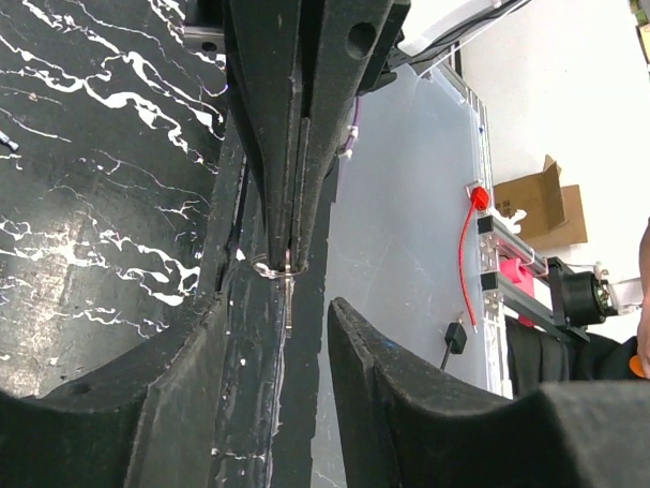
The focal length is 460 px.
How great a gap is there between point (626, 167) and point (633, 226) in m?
0.284

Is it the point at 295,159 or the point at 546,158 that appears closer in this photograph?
the point at 295,159

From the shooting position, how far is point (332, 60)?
0.131 m

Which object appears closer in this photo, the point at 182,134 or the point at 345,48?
the point at 345,48

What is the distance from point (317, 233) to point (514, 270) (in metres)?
0.528

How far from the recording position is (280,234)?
15.6 centimetres

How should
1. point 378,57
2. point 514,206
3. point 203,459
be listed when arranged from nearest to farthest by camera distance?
point 203,459
point 378,57
point 514,206

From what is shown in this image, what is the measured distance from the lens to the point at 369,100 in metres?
0.672

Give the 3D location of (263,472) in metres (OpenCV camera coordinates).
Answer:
(-0.053, 0.197, 0.393)

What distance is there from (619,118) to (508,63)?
2.394 ft

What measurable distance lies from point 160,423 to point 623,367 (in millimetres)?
1170

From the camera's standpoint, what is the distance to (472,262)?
0.805 m

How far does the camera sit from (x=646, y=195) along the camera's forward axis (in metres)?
2.126

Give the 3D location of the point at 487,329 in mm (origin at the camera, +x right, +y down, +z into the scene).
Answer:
(266, 141, 787)

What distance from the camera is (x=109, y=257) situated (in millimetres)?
331

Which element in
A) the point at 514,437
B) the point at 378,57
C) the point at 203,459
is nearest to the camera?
the point at 514,437

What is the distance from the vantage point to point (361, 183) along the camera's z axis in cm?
60.8

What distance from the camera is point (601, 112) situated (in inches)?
92.52

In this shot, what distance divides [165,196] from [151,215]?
22 millimetres

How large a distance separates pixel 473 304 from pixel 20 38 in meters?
0.694

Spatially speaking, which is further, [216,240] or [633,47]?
[633,47]

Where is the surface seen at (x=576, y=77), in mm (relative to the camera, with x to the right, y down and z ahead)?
(1278, -848, 2480)

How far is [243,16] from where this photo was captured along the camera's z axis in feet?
0.401
